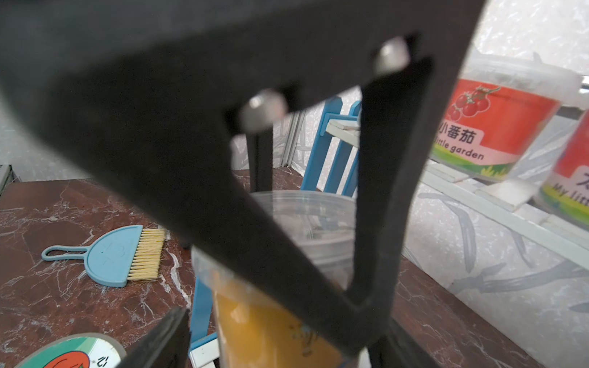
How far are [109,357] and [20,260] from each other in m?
0.264

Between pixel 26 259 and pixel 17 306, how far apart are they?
0.249 ft

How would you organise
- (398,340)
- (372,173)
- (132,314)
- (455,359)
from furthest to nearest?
(455,359) > (132,314) > (398,340) > (372,173)

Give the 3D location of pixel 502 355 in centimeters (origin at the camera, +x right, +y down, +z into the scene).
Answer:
(33.6, 25.8, 42.9)

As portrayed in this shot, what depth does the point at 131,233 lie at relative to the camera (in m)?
0.401

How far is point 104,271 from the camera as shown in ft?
1.081

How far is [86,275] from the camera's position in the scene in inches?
12.74

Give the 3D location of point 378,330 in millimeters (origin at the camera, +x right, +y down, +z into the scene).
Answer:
(21, 35, 65)

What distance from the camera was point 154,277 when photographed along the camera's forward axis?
345mm

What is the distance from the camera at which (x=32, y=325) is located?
258 millimetres

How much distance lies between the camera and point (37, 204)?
40.1cm

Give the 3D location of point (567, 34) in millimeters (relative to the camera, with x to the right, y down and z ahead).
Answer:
(426, -220, 412)

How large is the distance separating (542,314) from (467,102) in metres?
0.502

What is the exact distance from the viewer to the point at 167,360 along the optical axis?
0.073 meters

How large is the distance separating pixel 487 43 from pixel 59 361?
0.725 m

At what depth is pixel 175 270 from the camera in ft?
1.231

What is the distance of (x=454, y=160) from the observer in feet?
0.591

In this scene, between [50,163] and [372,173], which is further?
[50,163]

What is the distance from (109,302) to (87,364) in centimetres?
15.0

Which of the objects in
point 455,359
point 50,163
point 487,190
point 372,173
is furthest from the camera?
point 50,163

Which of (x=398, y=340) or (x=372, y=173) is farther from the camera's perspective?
(x=398, y=340)
